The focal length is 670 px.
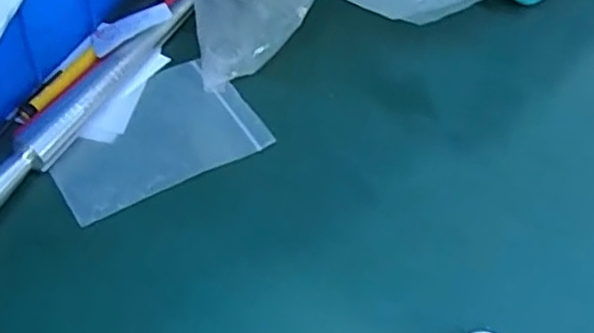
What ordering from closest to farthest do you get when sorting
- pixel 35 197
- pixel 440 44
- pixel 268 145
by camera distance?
1. pixel 35 197
2. pixel 268 145
3. pixel 440 44

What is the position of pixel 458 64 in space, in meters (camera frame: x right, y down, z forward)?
(0.101, -0.065, 0.459)

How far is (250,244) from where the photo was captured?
35.3 cm

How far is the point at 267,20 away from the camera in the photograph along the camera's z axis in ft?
1.351

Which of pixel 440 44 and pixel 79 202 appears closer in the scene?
pixel 79 202

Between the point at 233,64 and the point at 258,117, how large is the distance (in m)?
0.039

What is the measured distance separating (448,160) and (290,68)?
0.359 feet

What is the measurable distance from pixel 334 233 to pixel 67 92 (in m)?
0.175

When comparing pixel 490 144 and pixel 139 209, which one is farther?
pixel 490 144

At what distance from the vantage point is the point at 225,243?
350 mm

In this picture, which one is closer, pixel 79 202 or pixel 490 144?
pixel 79 202

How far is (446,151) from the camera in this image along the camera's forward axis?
416 mm

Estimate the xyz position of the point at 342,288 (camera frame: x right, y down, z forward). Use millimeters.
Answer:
(22, 62, 345)

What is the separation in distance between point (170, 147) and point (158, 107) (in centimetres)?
3.2

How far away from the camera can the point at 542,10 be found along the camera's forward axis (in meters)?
0.507

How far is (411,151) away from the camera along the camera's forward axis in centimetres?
41.0

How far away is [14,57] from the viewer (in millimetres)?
356

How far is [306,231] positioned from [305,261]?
0.018m

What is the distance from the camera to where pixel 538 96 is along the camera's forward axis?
0.451 m

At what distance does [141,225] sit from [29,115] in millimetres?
99

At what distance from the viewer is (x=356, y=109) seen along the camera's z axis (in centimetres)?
42.1

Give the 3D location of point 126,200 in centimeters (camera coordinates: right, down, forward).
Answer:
(-9.2, 1.9, 35.7)

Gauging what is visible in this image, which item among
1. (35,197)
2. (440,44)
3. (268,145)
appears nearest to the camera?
(35,197)
